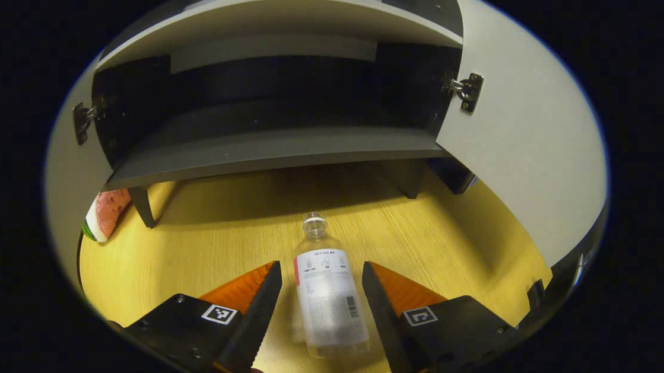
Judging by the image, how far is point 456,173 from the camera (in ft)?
1.078

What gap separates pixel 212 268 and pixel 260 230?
0.090 meters

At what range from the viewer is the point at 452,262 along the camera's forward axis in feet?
0.727

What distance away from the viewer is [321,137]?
0.649ft

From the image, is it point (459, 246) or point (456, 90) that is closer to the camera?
point (456, 90)

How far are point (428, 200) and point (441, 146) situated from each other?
0.444 feet

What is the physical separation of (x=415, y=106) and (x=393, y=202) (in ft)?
0.633

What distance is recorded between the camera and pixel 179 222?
220 mm

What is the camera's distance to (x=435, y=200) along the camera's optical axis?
322mm

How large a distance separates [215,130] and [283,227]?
174 millimetres

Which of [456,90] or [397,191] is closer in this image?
[456,90]

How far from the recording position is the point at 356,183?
1.100 feet

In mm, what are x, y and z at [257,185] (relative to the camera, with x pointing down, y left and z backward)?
(-2, 125, -304)

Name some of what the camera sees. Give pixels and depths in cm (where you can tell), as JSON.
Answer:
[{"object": "watermelon-slice toy", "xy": [102, 212]}, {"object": "cabinet", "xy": [271, 150], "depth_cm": 16.8}, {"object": "clear bottle", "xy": [327, 292]}]

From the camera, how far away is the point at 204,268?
0.178 meters

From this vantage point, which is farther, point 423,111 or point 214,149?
point 423,111

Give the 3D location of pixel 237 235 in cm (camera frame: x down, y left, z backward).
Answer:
(7.6, 12.8, -22.6)

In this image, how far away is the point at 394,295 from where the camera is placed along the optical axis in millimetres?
91
